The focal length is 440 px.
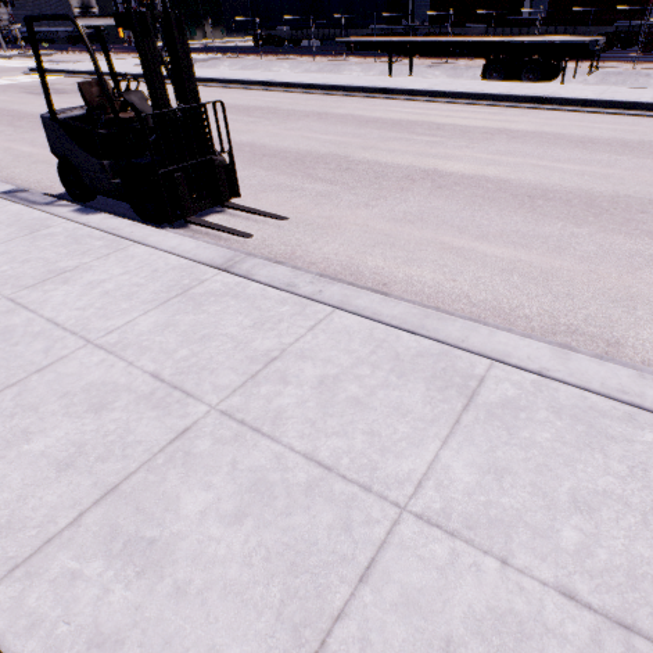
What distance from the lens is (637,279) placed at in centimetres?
403

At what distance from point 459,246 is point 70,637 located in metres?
4.47

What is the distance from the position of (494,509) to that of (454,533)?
23 centimetres

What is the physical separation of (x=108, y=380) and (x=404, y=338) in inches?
76.3

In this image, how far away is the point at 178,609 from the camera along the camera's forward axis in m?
1.76

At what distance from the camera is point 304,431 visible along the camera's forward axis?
245 centimetres

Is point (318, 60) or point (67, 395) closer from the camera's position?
point (67, 395)

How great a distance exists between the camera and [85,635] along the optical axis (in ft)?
5.65

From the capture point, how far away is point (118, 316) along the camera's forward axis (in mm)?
3570

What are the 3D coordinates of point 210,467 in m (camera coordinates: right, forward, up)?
(-0.58, 2.30, -0.71)

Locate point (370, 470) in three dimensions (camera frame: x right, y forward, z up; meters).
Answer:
(0.23, 2.20, -0.72)

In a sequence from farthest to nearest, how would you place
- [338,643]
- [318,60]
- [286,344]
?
[318,60]
[286,344]
[338,643]

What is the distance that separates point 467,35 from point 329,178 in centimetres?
2372

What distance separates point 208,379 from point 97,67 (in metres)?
4.26

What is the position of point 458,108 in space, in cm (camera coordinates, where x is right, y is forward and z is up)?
(369, 1203, 604)

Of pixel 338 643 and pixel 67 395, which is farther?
pixel 67 395

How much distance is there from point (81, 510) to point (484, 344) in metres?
2.44

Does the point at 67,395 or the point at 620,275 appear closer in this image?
the point at 67,395

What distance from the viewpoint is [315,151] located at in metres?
8.68

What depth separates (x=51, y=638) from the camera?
5.67 ft

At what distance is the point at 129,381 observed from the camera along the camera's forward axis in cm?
291

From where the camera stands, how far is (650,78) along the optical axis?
1620 centimetres

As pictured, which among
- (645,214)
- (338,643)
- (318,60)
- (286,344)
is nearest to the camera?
(338,643)
